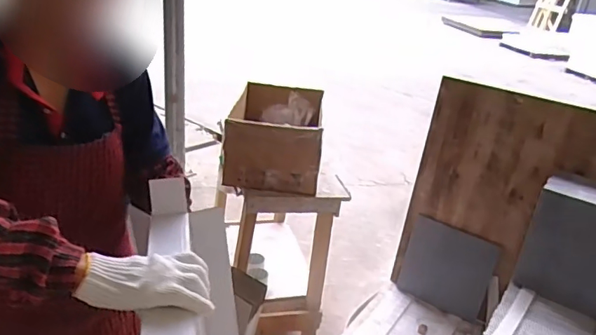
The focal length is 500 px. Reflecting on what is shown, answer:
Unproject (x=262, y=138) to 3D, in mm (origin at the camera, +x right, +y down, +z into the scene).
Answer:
(-103, -85, 1448)

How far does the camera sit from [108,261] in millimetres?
583

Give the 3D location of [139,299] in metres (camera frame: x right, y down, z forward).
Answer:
(-0.178, 0.149, 0.562)

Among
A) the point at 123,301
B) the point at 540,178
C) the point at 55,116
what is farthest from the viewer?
the point at 540,178

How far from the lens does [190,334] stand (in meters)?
0.548

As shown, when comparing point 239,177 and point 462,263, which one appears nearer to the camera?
point 239,177

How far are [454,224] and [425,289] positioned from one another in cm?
27.0

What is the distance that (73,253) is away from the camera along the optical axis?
0.569 meters

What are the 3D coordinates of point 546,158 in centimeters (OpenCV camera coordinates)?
(80.0, -3.0, 160.4)

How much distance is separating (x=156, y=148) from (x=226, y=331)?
0.360 m

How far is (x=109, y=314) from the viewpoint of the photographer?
2.886 ft

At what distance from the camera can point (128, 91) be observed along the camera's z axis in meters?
0.877

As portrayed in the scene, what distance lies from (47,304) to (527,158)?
1.446 m

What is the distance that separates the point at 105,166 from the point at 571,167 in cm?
140.3

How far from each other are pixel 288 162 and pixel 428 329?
0.800 m

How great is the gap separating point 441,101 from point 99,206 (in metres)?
1.275

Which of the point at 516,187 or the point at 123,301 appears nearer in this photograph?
the point at 123,301

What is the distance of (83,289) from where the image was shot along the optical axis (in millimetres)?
553

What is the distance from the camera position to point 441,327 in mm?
1746

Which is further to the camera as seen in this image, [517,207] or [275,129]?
[517,207]

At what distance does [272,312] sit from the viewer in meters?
1.753

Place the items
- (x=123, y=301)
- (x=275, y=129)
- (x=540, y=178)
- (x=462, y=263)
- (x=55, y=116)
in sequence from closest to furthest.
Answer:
(x=123, y=301)
(x=55, y=116)
(x=275, y=129)
(x=540, y=178)
(x=462, y=263)

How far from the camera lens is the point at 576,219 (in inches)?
60.41
